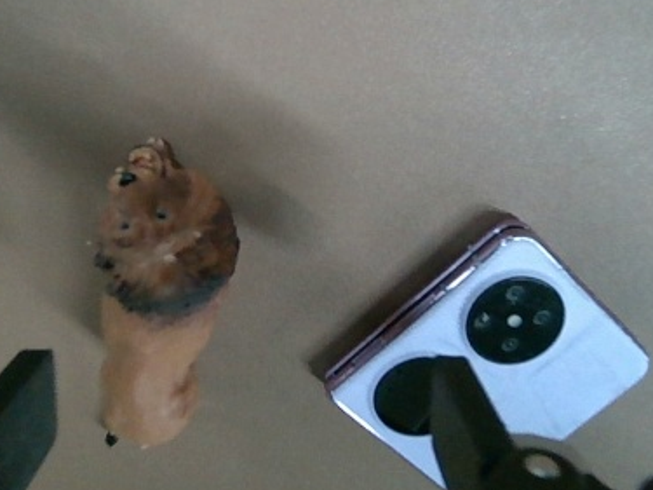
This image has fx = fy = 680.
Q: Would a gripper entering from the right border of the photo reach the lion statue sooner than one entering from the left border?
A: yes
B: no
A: B
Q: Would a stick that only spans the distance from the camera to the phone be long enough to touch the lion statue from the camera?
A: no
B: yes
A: B
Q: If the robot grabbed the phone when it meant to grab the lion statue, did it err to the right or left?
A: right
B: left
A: A
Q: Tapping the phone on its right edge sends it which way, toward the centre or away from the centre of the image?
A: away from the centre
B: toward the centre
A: B
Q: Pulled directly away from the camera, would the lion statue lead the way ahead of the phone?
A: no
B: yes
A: A
